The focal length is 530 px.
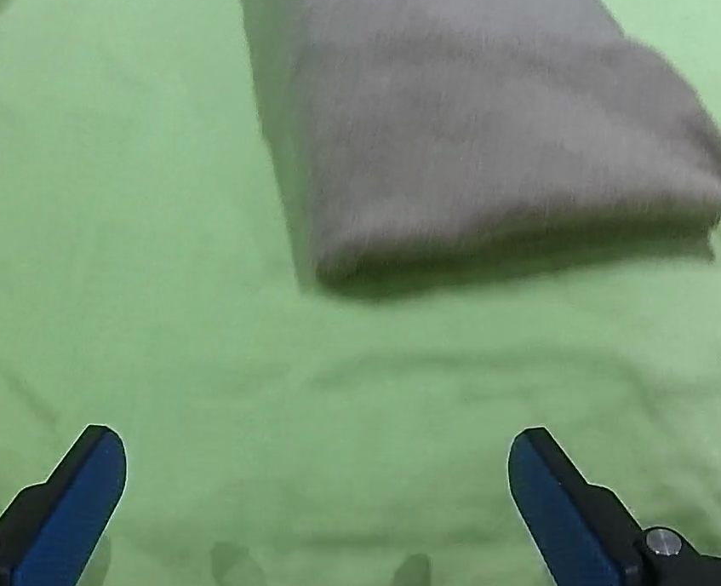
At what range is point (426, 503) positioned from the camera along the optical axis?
0.162m

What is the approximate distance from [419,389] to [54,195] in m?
0.173

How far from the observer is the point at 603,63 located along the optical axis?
0.247 meters

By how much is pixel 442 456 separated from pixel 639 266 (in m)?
0.144

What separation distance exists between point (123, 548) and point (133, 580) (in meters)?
0.011

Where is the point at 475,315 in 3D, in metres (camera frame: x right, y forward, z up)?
(0.044, 0.200, -0.009)

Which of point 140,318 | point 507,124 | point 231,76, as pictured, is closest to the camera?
point 140,318

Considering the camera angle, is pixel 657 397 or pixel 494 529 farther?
pixel 657 397

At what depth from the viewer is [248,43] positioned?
0.274 m

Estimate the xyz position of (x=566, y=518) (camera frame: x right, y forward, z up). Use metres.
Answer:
(0.038, 0.085, -0.041)

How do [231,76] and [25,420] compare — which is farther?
[231,76]

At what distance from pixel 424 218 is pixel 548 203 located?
2.08 inches

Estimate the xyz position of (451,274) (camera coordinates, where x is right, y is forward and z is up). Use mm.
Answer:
(36, 208, 7)

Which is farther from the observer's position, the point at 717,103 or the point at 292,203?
the point at 717,103

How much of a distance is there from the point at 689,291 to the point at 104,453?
0.864ft

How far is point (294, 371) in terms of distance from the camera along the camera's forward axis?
0.578 ft

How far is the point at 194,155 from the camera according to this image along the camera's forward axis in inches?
8.78

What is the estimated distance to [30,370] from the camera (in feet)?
0.517

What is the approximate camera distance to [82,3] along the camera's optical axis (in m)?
0.285

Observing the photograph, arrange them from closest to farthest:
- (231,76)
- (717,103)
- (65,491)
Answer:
(65,491)
(231,76)
(717,103)

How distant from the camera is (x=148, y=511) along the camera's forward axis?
14.5 cm

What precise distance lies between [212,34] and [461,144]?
0.570ft

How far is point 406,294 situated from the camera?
200 millimetres
